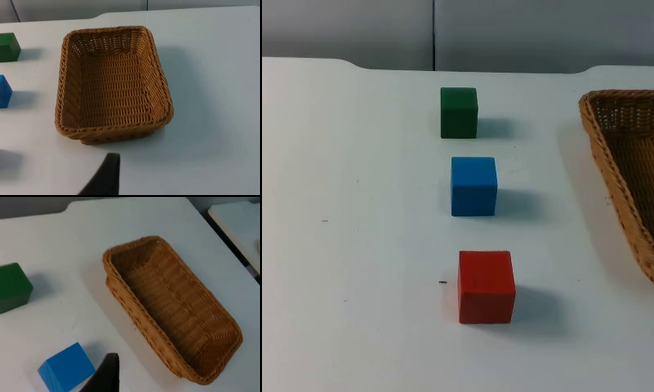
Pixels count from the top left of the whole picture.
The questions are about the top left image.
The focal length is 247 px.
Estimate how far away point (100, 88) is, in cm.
53.3
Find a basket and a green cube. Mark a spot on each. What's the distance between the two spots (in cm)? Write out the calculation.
Basket: at (67, 93), depth ≈ 45.1 cm
Green cube: at (9, 46), depth ≈ 57.8 cm
Offset across the image ≈ 20.1 cm
Depth offset = 57.8 − 45.1 = 12.7 cm
Distance = √(offset across the image² + depth offset²) = √(20.1² + 12.7²) = 23.8 cm
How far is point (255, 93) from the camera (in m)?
0.518
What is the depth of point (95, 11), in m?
0.792
